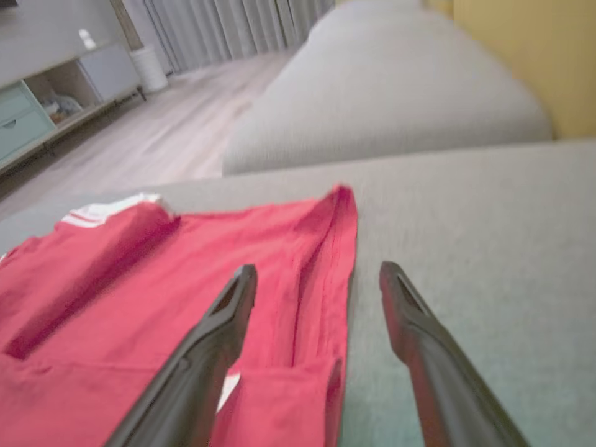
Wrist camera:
Give me the depth of the surface at (398, 392). No need to be exact. 0.14 m
Say the depth of the surface at (114, 38). No need to be exact. 2.92 m
Please report the distance between the lens and the surface at (28, 99). No need to be exact. 1.91 m
Pick the nearer of the surface at (266, 33) and the surface at (537, 269). the surface at (537, 269)
camera to the surface at (317, 307) distance pls
No need to be exact. 0.18 m
Measure the surface at (114, 38) to the surface at (28, 99), straight line. No need to be exact. 1.38 m
